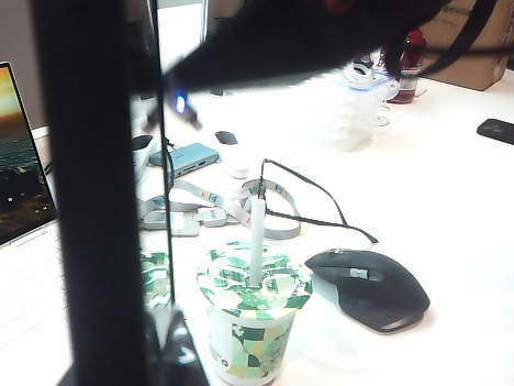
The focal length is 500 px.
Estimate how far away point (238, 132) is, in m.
0.88
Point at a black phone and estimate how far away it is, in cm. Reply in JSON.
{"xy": [507, 133], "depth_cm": 91.5}
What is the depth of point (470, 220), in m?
0.66
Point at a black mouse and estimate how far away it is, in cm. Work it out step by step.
Pixel: (371, 287)
Edges: (343, 311), (393, 261)
Apparent size = √((393 − 343)² + (311 − 261)²) = 71 px
Physical size ≈ 7.1 cm
Distance from the camera = focal length × physical size ÷ apparent size = 500 × 7.1 ÷ 71 = 50.0 cm
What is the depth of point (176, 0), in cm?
286.5
